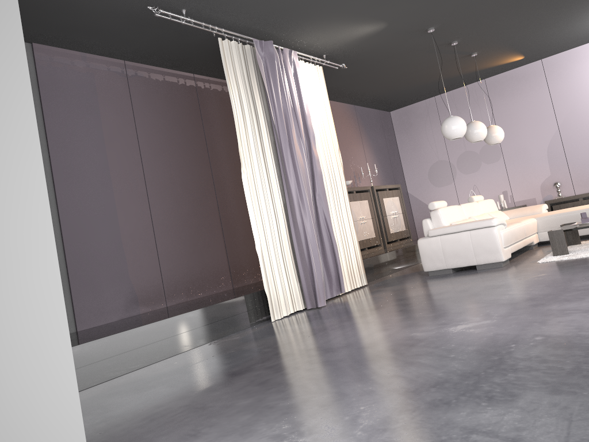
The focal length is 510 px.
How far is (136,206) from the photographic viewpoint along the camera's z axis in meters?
5.28

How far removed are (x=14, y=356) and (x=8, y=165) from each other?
0.77 metres

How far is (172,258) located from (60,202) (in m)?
1.33

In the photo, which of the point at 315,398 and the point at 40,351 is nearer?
the point at 40,351

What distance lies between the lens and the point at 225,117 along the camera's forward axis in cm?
665

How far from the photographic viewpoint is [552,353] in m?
2.23

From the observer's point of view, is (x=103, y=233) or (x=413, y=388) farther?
(x=103, y=233)

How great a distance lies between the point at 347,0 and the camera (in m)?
5.20

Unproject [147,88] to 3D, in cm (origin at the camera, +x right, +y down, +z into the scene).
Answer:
(-165, -120, 574)

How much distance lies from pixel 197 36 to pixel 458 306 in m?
3.69

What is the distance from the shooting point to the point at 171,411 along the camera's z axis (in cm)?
250

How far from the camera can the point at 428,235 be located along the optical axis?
594 centimetres

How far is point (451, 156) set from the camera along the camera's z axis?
10005 millimetres

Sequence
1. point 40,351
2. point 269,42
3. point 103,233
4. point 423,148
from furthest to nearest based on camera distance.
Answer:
point 423,148 → point 269,42 → point 103,233 → point 40,351

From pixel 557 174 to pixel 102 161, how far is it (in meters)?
7.54

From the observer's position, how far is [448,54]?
7.66 meters

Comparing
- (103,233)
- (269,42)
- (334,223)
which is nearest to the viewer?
(103,233)

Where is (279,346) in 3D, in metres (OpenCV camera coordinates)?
(-0.10, 1.06, 3.58)

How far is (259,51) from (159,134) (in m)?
1.47

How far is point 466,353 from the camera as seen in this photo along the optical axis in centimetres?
249

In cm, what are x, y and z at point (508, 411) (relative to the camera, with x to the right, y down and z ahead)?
(72, 72, 171)

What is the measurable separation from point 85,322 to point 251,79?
2879 millimetres

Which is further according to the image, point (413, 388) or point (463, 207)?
point (463, 207)
